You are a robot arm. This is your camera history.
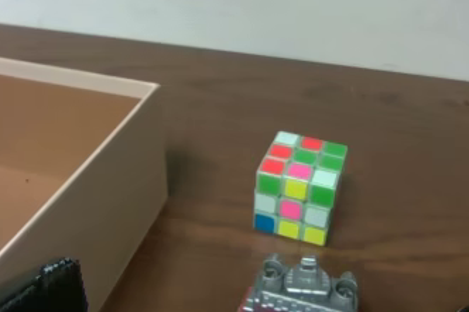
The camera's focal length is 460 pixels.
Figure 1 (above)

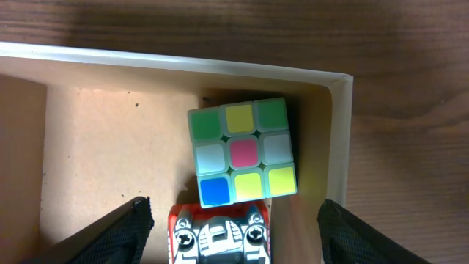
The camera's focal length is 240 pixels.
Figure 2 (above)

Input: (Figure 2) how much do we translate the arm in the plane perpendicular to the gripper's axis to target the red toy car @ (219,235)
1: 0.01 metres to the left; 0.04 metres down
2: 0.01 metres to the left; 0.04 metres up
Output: 1
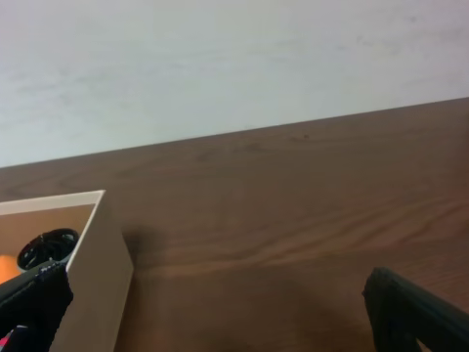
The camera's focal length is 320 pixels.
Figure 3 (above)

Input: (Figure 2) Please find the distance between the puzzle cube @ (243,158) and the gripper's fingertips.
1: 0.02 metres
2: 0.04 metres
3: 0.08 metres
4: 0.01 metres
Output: 2
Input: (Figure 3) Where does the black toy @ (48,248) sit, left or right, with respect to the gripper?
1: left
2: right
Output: 1
